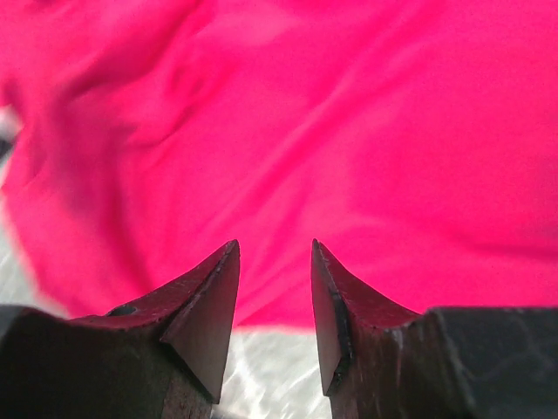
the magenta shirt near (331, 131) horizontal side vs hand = right
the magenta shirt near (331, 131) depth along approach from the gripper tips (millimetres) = 109
